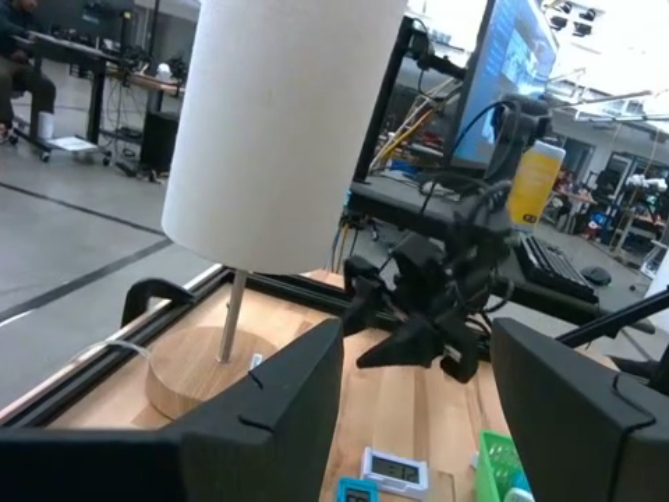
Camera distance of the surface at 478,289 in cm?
49
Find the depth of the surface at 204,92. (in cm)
35
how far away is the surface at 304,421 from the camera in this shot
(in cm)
7
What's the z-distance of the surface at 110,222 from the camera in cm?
302
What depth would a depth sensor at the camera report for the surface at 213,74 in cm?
34
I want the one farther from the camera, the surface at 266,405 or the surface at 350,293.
surface at 350,293
